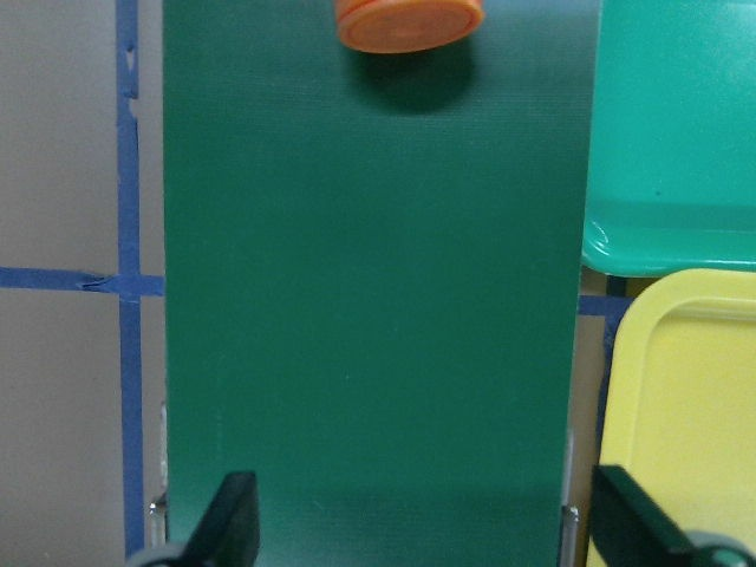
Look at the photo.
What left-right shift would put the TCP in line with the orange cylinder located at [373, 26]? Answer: Left by 0.5 inches
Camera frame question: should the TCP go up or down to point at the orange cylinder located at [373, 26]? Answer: Up
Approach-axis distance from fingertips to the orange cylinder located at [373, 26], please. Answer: About 0.7 inches
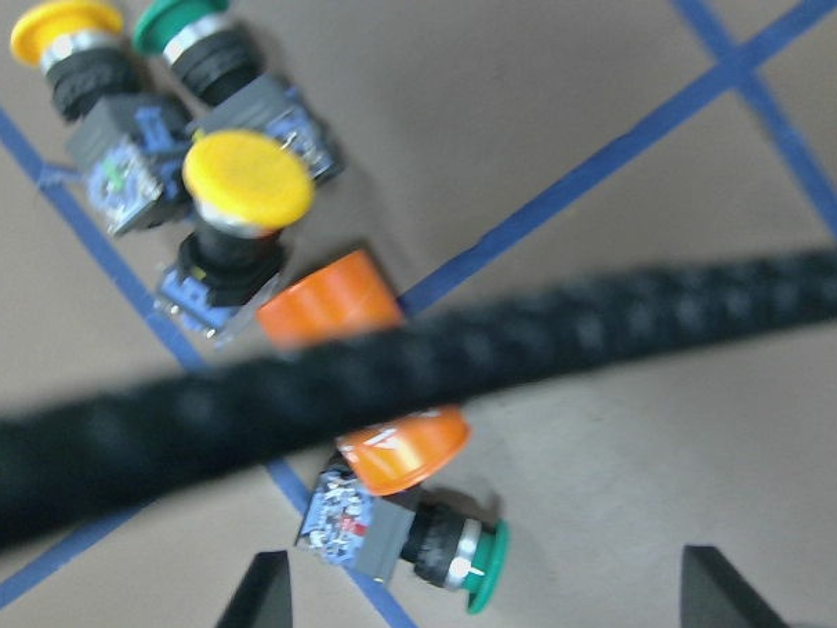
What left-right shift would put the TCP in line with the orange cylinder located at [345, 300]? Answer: Left by 1.7 inches
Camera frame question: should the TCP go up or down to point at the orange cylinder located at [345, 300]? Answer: Up
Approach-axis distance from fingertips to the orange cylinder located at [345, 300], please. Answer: About 2.7 inches
